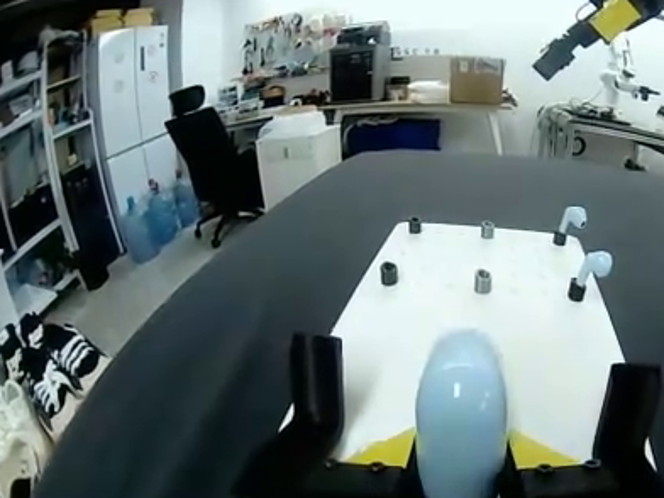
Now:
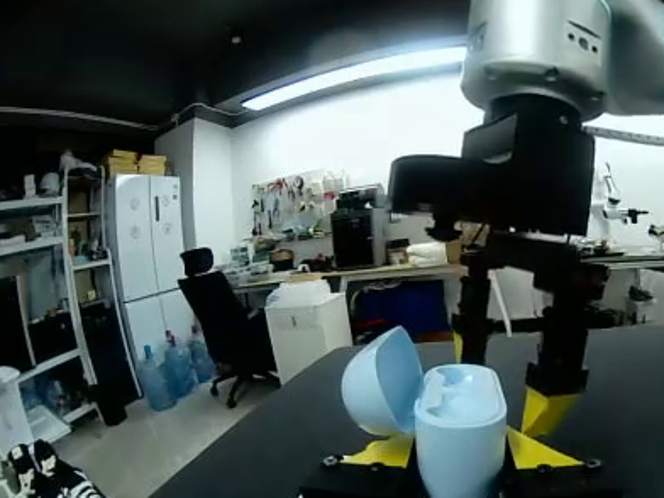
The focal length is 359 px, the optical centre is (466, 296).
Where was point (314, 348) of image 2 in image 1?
[304, 175]
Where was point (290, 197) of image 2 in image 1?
[286, 34]
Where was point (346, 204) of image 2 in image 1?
[347, 39]
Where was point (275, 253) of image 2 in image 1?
[265, 90]
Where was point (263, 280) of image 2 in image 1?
[253, 116]
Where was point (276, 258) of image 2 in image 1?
[267, 95]
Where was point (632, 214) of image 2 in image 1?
[644, 91]
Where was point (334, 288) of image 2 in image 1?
[329, 121]
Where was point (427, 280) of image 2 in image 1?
[424, 118]
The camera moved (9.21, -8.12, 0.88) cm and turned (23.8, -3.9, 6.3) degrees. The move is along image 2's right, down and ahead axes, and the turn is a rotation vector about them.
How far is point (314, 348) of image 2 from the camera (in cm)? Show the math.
Match in image 1: (304, 175)
Lens distortion: too large to triangulate
Estimated depth ≈ 210.3 cm
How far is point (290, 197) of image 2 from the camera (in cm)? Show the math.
Match in image 1: (286, 34)
Lens distortion: too large to triangulate
Estimated depth ≈ 314.6 cm
